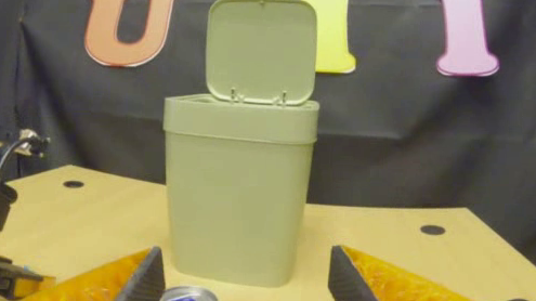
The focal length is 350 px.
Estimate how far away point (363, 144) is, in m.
0.81
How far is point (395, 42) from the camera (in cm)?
79.7
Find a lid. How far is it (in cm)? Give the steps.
Position in the image: (261, 33)
Edges: (206, 49), (315, 52)
Apparent span = sqrt((315 - 206)^2 + (52 - 49)^2) = 109 px
Actual span ≈ 18.8 cm
Distance from the camera = focal length * actual span / apparent span = 350 * 18.8 / 109 = 60.4 cm
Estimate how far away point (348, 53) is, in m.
0.84
